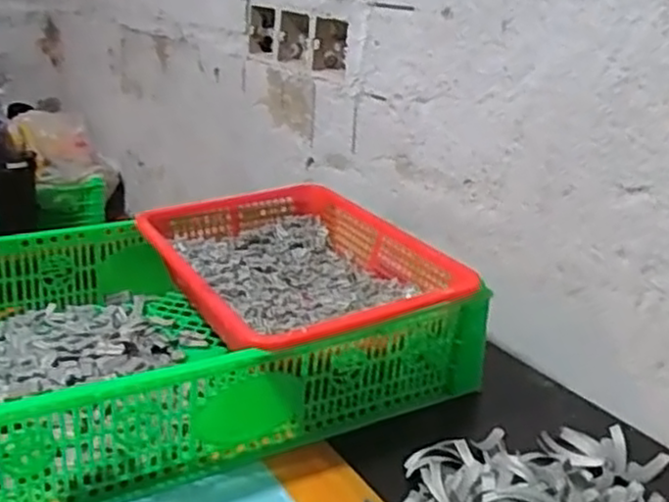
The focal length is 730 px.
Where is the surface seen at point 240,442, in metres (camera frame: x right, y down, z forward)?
(-0.073, 0.146, 0.566)

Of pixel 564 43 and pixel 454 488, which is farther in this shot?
pixel 564 43

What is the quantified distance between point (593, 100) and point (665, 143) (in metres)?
0.078

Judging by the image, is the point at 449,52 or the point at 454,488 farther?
the point at 449,52

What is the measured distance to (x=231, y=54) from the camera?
113.2cm

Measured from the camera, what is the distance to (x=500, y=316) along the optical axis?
0.751m

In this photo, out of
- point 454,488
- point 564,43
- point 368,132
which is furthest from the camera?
point 368,132

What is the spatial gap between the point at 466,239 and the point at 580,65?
0.732 ft

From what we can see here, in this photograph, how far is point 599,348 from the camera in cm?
67.5

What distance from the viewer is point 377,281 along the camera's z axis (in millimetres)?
723

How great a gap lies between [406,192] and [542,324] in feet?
0.737

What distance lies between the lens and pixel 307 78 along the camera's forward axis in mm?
970

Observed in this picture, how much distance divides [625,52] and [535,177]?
144 millimetres

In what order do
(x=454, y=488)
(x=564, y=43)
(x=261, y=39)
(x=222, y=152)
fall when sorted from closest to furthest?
1. (x=454, y=488)
2. (x=564, y=43)
3. (x=261, y=39)
4. (x=222, y=152)

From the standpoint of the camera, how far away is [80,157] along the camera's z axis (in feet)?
4.797

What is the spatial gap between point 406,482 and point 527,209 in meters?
0.298

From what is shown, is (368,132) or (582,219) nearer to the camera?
(582,219)

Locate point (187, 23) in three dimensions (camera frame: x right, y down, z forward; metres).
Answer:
(-0.259, -0.401, 1.251)

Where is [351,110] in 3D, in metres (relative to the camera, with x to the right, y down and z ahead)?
(0.021, -0.177, 0.910)

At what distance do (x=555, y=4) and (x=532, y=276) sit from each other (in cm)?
25.4

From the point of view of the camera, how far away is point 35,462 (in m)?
0.486

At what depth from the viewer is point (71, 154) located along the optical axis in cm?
143.9

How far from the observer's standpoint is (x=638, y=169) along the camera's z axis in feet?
1.997
